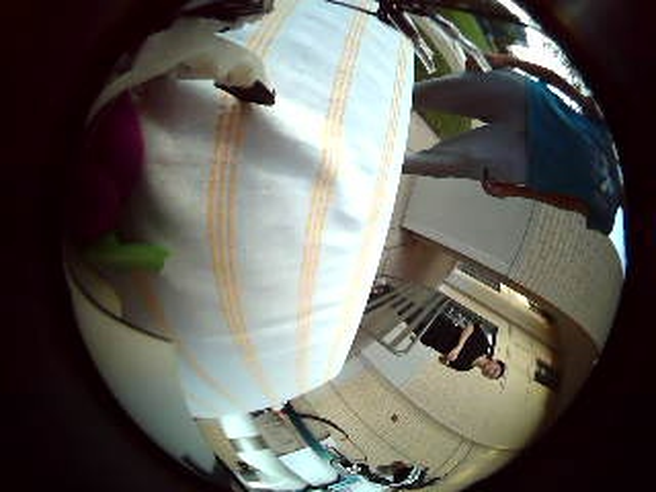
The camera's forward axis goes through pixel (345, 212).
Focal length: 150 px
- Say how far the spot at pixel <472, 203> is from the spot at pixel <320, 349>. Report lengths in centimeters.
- 150 centimeters
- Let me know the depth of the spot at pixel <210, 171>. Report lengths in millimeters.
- 60 millimeters
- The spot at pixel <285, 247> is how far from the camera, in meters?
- 0.10 meters
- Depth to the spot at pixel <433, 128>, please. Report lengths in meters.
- 1.44 meters
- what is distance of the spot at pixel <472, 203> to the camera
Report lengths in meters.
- 1.06 meters
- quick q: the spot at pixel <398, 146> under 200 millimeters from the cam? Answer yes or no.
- yes
